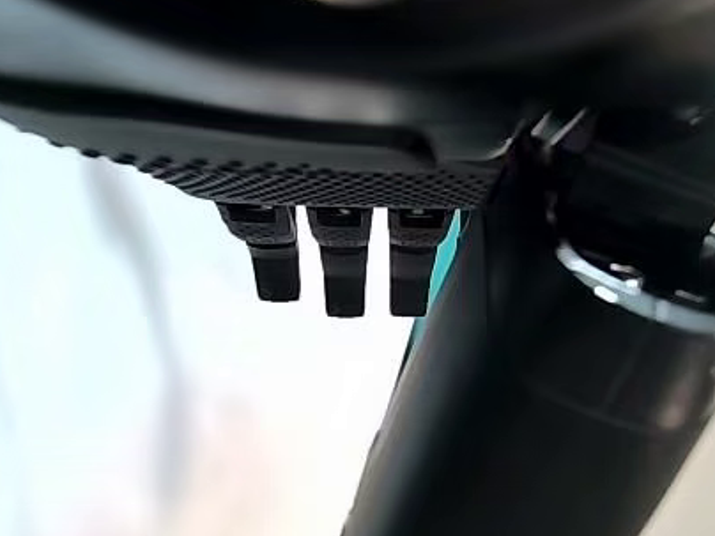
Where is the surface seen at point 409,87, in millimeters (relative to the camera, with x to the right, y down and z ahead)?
(5, -17, 51)

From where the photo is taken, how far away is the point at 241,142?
64 mm

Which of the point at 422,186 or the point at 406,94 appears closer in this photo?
the point at 406,94

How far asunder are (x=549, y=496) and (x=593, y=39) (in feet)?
0.15

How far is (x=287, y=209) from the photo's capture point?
129 mm

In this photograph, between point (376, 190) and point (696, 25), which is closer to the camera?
point (696, 25)

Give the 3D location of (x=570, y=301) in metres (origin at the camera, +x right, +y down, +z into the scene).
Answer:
(0.020, 0.003, 0.050)

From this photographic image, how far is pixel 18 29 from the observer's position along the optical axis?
51 mm

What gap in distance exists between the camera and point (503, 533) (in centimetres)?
5.7

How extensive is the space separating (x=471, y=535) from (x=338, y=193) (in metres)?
0.05

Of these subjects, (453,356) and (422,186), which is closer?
(453,356)

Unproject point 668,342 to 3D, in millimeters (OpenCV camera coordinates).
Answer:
(30, 7, 49)

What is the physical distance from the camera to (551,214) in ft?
0.19

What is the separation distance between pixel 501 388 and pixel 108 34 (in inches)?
1.92

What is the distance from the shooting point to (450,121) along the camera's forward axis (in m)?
0.06

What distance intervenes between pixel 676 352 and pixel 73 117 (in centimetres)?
6.6

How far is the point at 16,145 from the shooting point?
0.711 feet

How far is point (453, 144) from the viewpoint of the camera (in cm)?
5.8

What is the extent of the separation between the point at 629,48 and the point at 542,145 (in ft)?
0.05

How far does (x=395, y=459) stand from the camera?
0.208 ft

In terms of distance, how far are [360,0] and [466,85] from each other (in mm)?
12
